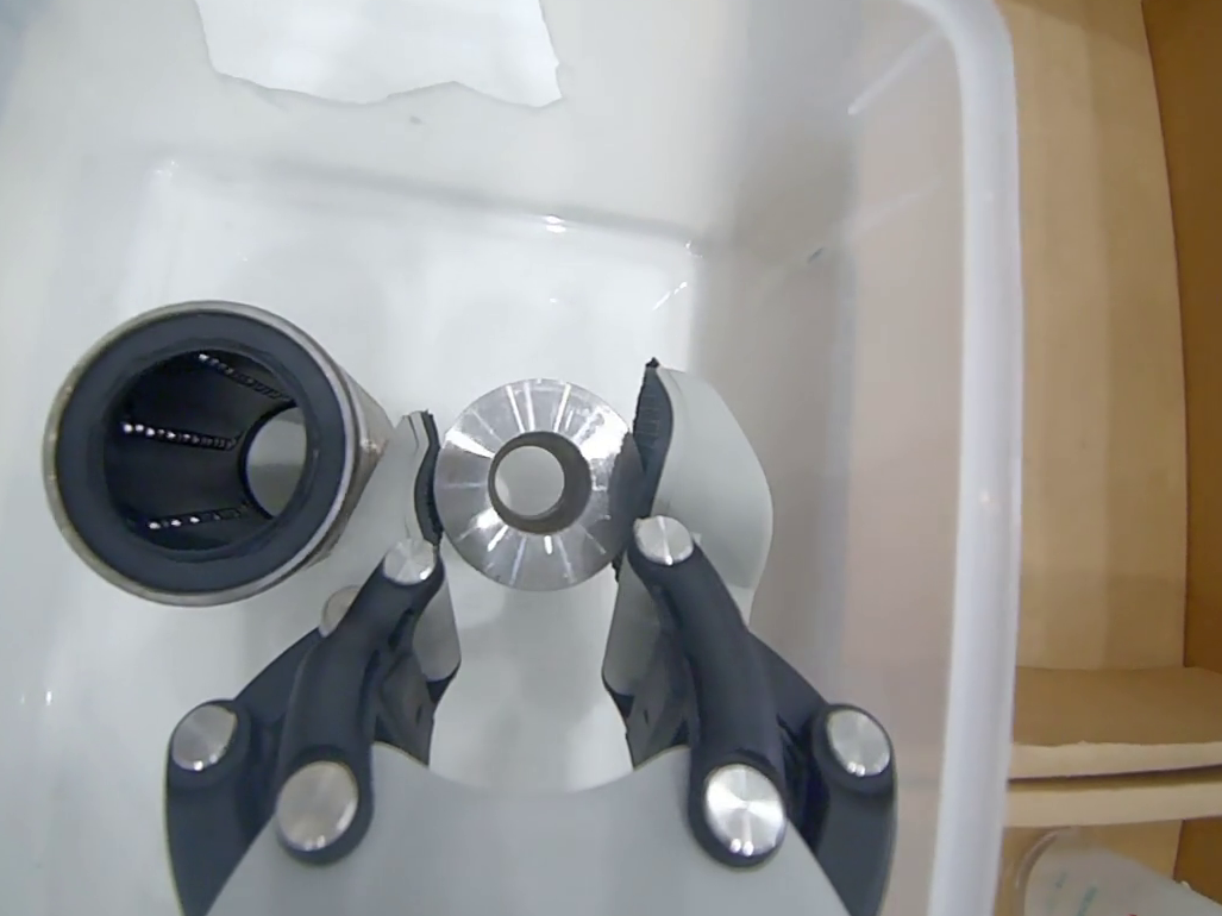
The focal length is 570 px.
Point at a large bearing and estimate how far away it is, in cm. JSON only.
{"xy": [201, 455], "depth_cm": 12.9}
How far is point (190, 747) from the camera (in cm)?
6.8
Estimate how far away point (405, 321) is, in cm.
17.3
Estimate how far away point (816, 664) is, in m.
0.113
